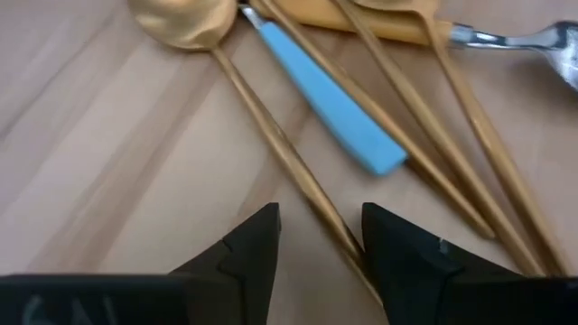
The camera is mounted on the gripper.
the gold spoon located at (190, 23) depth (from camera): 12.8 cm
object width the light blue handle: 1.4 cm
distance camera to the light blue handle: 10.8 cm
